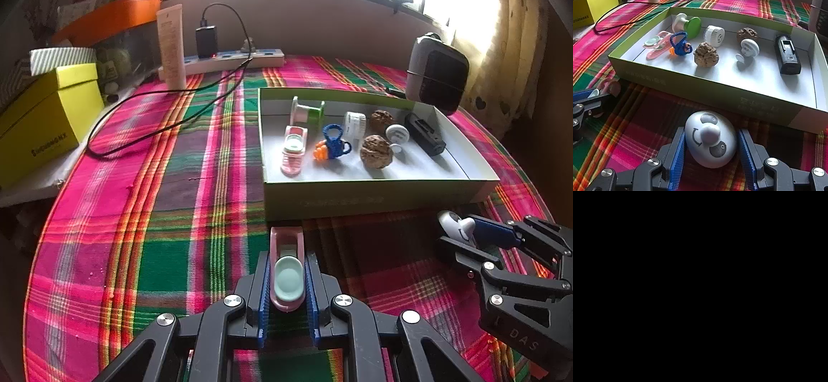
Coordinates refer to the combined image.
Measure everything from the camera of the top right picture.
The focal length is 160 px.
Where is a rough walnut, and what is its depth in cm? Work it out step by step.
Position in the image: (706, 58)
Opposite edges: (696, 48), (716, 64)
Size in pixels = √((716 − 696)² + (64 − 48)²) = 26 px
Real size ≈ 2.7 cm
Depth = focal length × real size / size in pixels = 160 × 2.7 / 26 = 16.6 cm
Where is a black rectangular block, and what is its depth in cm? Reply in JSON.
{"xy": [787, 58], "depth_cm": 17.1}
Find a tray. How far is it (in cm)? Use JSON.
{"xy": [824, 78], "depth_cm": 14.1}
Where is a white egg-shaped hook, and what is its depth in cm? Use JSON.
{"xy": [710, 142], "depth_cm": 10.2}
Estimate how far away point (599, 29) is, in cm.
28.8
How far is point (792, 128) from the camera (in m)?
0.14
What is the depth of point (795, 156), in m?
0.12
